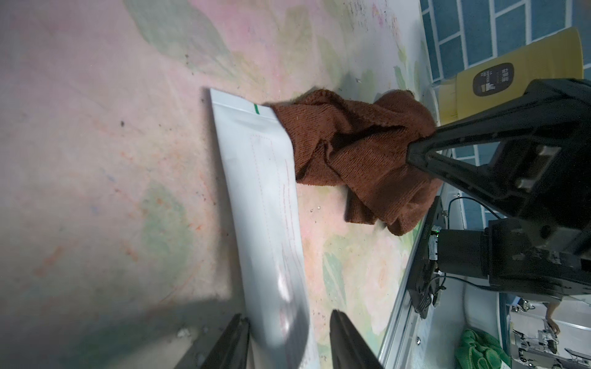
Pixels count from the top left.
To land the fingertips on the tube @ column 265, row 197, translate the gripper 0.5 in to the left, 1.5 in up and 1.3 in forward.
